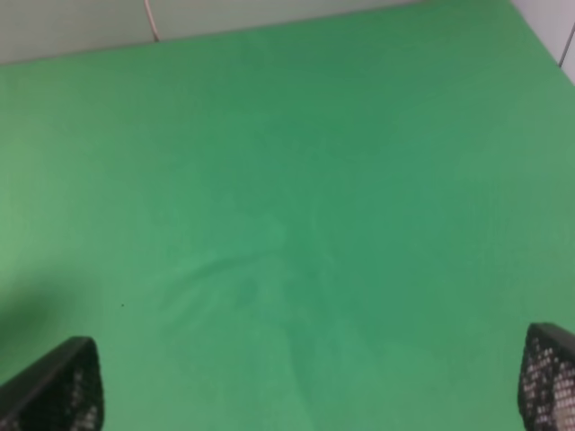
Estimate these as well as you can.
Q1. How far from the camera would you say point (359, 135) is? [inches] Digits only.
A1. 20.3

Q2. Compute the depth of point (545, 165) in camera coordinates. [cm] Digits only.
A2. 46.8

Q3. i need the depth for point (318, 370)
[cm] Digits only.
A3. 36.5

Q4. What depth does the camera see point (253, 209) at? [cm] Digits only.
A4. 46.7

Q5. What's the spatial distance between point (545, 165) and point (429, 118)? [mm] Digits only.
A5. 112

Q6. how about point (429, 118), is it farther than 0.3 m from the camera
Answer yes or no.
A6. Yes

